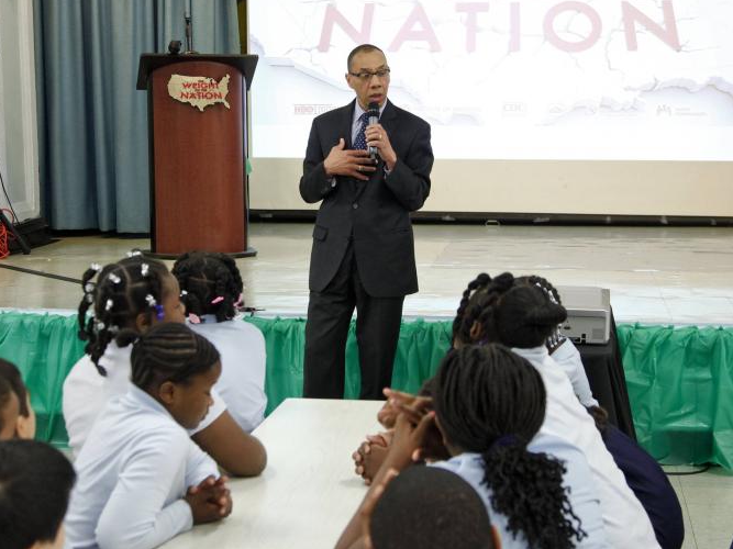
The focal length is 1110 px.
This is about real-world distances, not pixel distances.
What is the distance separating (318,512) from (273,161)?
594 cm

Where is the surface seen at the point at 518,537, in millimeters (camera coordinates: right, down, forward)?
(176, 305, 1287)

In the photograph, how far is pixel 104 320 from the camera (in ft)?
7.59

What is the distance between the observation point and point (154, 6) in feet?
24.6

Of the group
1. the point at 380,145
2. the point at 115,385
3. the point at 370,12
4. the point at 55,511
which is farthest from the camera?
the point at 370,12

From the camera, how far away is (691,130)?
23.8ft

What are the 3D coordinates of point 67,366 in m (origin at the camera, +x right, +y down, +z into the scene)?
(-1.01, 0.31, 3.77)

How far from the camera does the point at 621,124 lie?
730 centimetres

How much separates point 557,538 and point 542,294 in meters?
0.97

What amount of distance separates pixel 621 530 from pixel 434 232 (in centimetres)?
556

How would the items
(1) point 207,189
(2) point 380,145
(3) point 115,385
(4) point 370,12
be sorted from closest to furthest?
(3) point 115,385
(2) point 380,145
(1) point 207,189
(4) point 370,12

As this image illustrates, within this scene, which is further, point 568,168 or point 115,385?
point 568,168

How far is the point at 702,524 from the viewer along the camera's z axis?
10.2ft

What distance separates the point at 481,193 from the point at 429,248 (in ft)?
4.23

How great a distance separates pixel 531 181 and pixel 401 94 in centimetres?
106

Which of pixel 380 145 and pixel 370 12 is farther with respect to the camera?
pixel 370 12

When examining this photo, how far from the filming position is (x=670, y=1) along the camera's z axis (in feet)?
23.4

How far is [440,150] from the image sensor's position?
294 inches

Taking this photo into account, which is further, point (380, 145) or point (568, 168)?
point (568, 168)

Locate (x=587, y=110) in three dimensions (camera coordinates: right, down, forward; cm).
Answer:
(144, -107, 727)

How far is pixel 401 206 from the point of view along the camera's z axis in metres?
3.51

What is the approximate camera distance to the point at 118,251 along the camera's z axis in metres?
6.63

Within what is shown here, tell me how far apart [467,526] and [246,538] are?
30.7 inches
